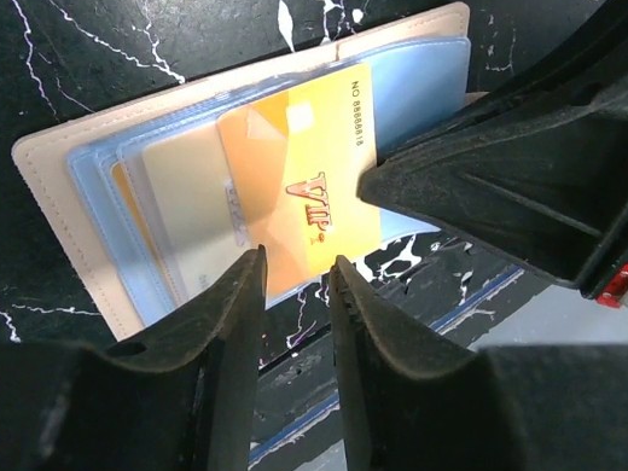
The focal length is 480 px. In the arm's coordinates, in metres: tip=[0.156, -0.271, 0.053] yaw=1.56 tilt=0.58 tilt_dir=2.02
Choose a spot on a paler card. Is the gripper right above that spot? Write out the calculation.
Paler card: at (184, 215)
Spot straight below the gripper: (258, 214)
Error right in the picture ≈ -0.026 m
Error up in the picture ≈ 0.010 m
Picture right, in the arm's axes = (cos(yaw), sin(yaw)) = (cos(1.56), sin(1.56)) = (0.011, 1.000)
Picture up, in the arm's axes = (-sin(yaw), cos(yaw)) = (-1.000, 0.011)
Move = error right · picture right + error up · picture up = -0.026 · (0.011, 1.000) + 0.010 · (-1.000, 0.011) = (-0.010, -0.026) m
Goal = tip + move = (0.156, -0.271) + (-0.010, -0.026) = (0.146, -0.297) m
Length of the move = √((-0.010)² + (-0.026)²) = 0.028 m
Lined up (within 0.02 m)? 0.028 ≥ 0.02, so no
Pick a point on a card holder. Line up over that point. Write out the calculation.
Card holder: at (51, 166)
Spot straight below the gripper: (258, 214)
Error right in the picture ≈ -0.058 m
Error up in the picture ≈ 0.035 m
Picture right, in the arm's axes = (cos(yaw), sin(yaw)) = (cos(1.56), sin(1.56)) = (0.011, 1.000)
Picture up, in the arm's axes = (-sin(yaw), cos(yaw)) = (-1.000, 0.011)
Move = error right · picture right + error up · picture up = -0.058 · (0.011, 1.000) + 0.035 · (-1.000, 0.011) = (-0.036, -0.058) m
Goal = tip + move = (0.156, -0.271) + (-0.036, -0.058) = (0.120, -0.329) m
Length of the move = √((-0.036)² + (-0.058)²) = 0.068 m
Already lined up (within 0.02 m)? 0.068 ≥ 0.02, so no
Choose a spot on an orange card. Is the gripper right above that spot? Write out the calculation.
Orange card: at (292, 179)
Spot straight below the gripper: (258, 214)
Error right in the picture ≈ 0.013 m
Error up in the picture ≈ 0.011 m
Picture right, in the arm's axes = (cos(yaw), sin(yaw)) = (cos(1.56), sin(1.56)) = (0.011, 1.000)
Picture up, in the arm's axes = (-sin(yaw), cos(yaw)) = (-1.000, 0.011)
Move = error right · picture right + error up · picture up = 0.013 · (0.011, 1.000) + 0.011 · (-1.000, 0.011) = (-0.011, 0.013) m
Goal = tip + move = (0.156, -0.271) + (-0.011, 0.013) = (0.145, -0.258) m
Length of the move = √((-0.011)² + 0.013²) = 0.017 m
Lined up (within 0.02 m)? 0.017 < 0.02, so yes
